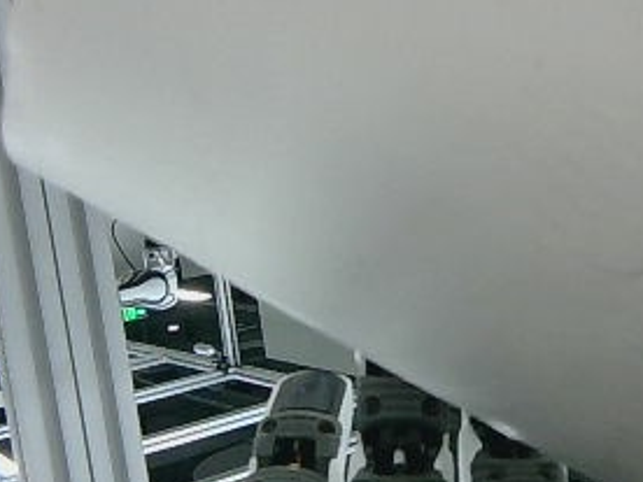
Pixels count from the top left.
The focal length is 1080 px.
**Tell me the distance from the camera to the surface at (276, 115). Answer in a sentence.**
Seen from the camera, the surface at (276, 115) lies at a depth of 11.7 cm.

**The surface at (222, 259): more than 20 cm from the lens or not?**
No.

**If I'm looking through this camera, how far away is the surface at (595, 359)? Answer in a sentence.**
Along the camera's viewing axis, the surface at (595, 359) is 10.8 cm out.

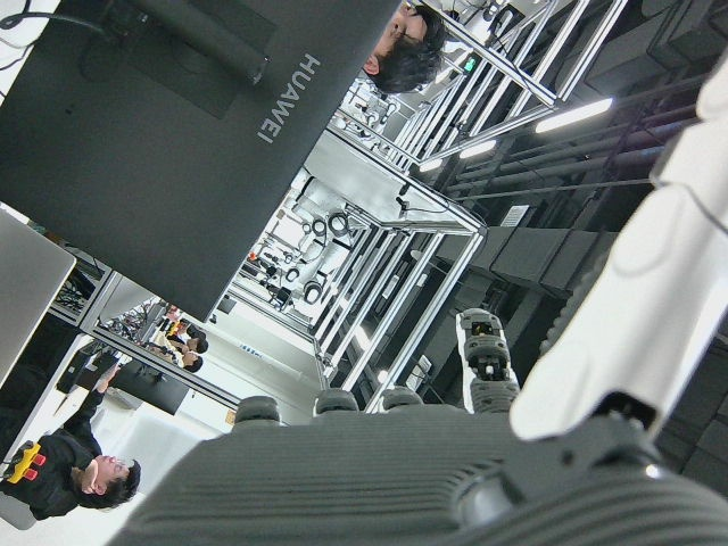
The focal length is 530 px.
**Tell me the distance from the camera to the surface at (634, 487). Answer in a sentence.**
Seen from the camera, the surface at (634, 487) lies at a depth of 6.7 cm.

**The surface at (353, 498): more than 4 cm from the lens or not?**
Yes.

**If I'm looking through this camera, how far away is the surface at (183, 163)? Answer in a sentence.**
Along the camera's viewing axis, the surface at (183, 163) is 58.0 cm out.

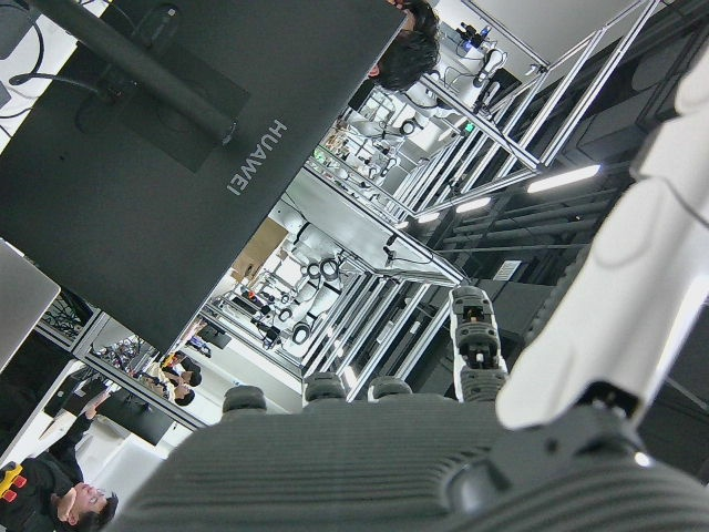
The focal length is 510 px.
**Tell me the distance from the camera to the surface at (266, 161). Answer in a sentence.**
Seen from the camera, the surface at (266, 161) lies at a depth of 63.5 cm.

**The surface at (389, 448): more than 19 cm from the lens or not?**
No.

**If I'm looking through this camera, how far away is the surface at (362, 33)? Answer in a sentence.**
Along the camera's viewing axis, the surface at (362, 33) is 64.8 cm out.

